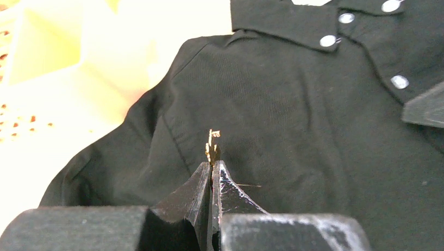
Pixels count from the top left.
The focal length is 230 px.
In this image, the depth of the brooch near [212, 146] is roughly 5.7 inches.
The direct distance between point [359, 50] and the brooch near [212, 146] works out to 6.0 inches.
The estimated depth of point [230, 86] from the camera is 8.1 inches.
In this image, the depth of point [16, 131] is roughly 9.4 inches.
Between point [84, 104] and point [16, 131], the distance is 4.3 inches.
